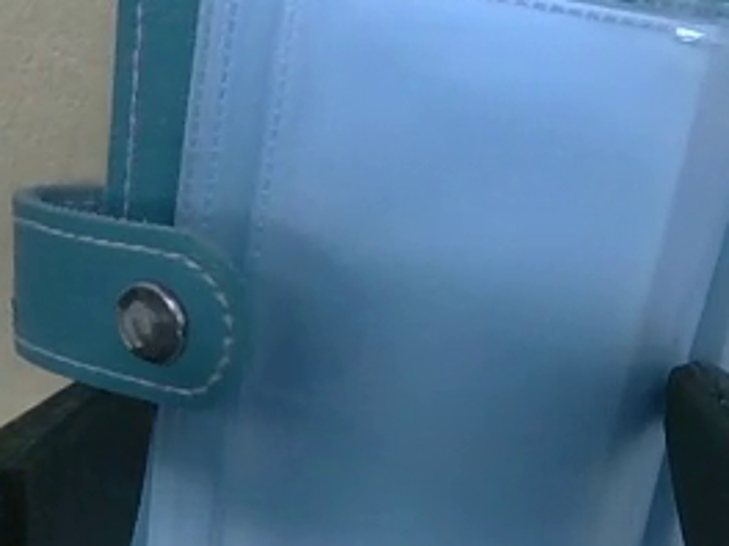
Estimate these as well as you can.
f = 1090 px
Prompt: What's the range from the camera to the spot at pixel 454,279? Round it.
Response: Around 13 centimetres.

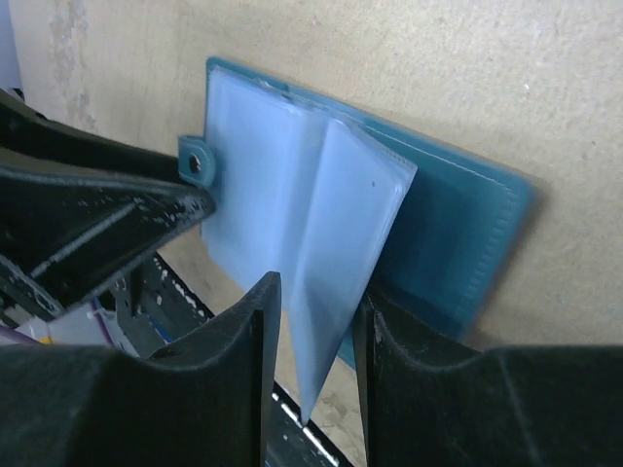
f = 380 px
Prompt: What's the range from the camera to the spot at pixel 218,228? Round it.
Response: Around 20 centimetres.

